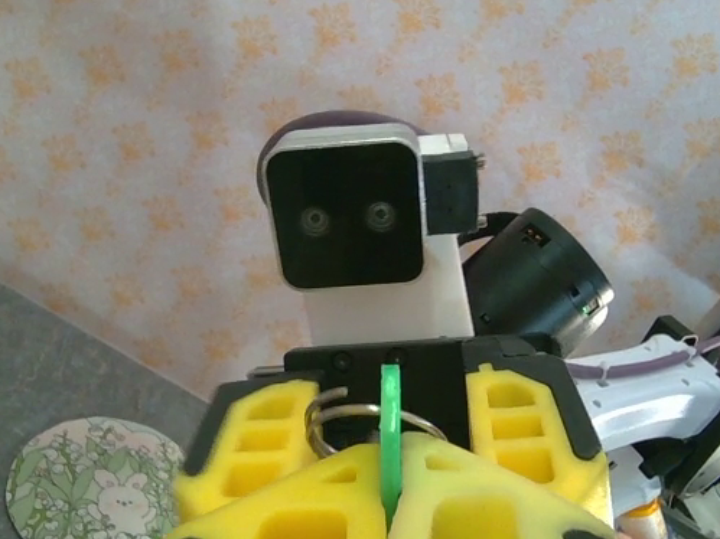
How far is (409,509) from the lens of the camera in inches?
2.69

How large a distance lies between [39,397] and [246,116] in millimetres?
377

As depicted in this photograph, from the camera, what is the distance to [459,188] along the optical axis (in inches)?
6.06

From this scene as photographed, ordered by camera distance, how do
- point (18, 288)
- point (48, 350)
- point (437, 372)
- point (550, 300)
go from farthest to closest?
1. point (18, 288)
2. point (48, 350)
3. point (550, 300)
4. point (437, 372)

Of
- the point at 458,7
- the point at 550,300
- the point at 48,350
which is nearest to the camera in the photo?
the point at 550,300

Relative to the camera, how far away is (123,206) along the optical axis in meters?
0.73

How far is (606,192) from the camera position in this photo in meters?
0.66

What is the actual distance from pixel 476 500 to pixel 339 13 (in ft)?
2.12

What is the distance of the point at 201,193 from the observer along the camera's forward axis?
0.72 m

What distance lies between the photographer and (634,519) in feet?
2.87

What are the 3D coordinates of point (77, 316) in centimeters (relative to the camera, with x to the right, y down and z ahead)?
(-38.4, 6.3, 79.2)

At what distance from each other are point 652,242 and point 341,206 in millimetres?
632

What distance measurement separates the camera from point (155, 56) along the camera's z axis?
2.199 feet

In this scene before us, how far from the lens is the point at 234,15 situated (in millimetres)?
645

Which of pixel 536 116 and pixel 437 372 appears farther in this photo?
pixel 536 116

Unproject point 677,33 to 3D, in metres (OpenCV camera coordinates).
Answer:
(0.348, -0.259, 0.594)

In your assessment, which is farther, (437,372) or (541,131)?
(541,131)

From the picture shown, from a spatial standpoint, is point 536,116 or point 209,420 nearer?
point 209,420

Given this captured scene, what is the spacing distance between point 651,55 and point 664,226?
0.20 m

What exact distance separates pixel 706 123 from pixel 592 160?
5.19 inches

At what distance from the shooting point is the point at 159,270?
75.8 centimetres

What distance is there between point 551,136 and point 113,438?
583 mm

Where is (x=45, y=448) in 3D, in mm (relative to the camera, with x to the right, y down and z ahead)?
(-296, 169, 551)
